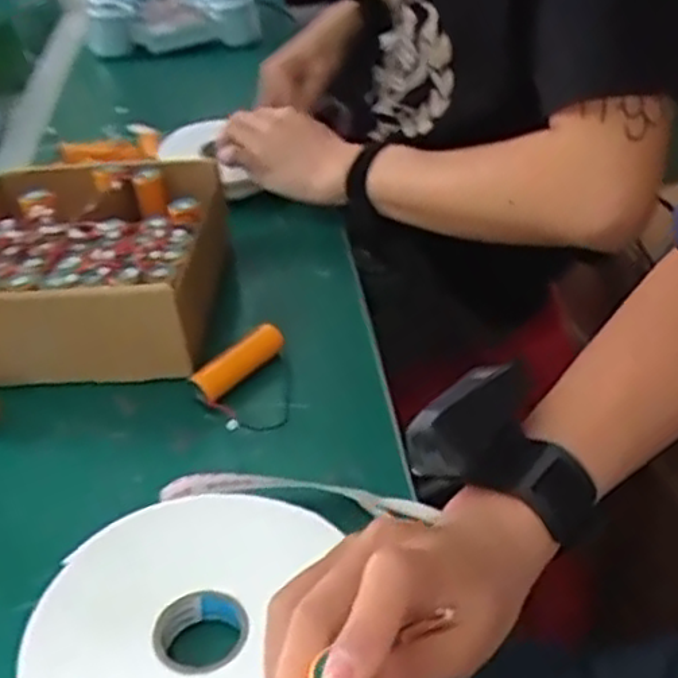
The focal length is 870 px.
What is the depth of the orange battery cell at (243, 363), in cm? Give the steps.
Edge pixels: (200, 392), (279, 330)
Actual size ≈ 6.6 cm
Size in pixels = sqrt((279 - 200)^2 + (392 - 330)^2) = 100 px
Distance = focal length * actual size / size in pixels = 870 * 6.6 / 100 = 57.4 cm
